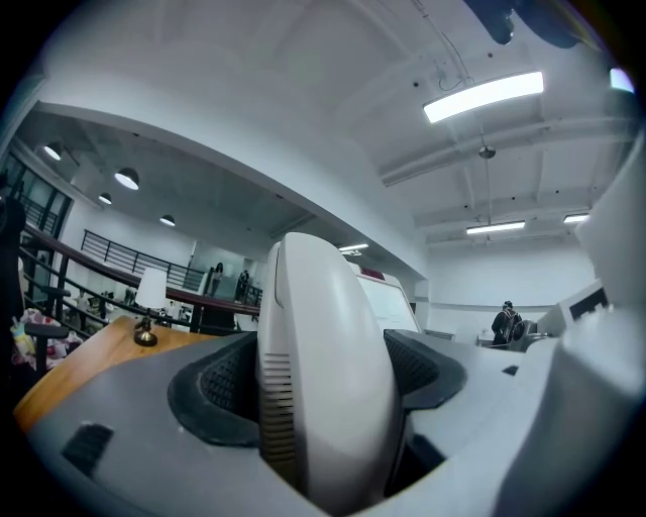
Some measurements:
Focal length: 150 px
* **3D dist the spot at x=262, y=160 to the spot at x=223, y=188 (feet):** 11.2
* **3D dist the spot at x=367, y=243 to the spot at x=225, y=230 (feet):** 17.9
* **3D dist the spot at x=243, y=142 to the spot at x=391, y=237 (feet):** 8.3
* **camera-to-spot at x=243, y=142 distance (feet):** 3.7
* **lens-to-spot at x=223, y=188 distance (feet):** 11.8
* **depth at the spot at x=262, y=160 (feet):** 4.1
* **depth to the spot at x=391, y=237 (feet):** 8.5
